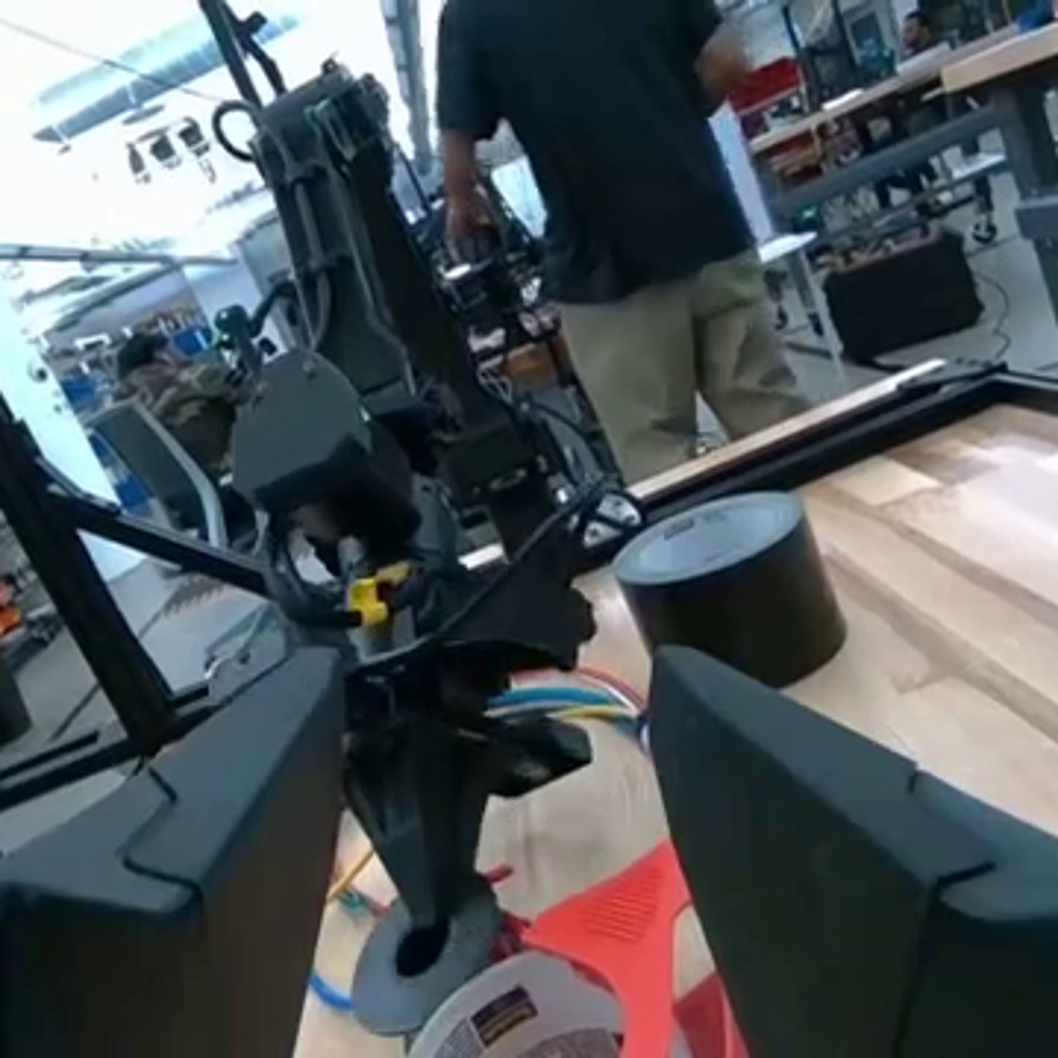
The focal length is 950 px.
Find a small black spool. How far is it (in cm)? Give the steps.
Position in the image: (724, 583)
Endpoints: (643, 632), (822, 567)
Size in pixels = sqrt((822 - 643)^2 + (632 - 567)^2) = 190 px
Actual size: about 9.6 cm
Depth = focal length * actual size / size in pixels = 950 * 9.6 / 190 = 48.0 cm
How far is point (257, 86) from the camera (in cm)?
231.5
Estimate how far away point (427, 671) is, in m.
0.390
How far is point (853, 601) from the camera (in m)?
0.534
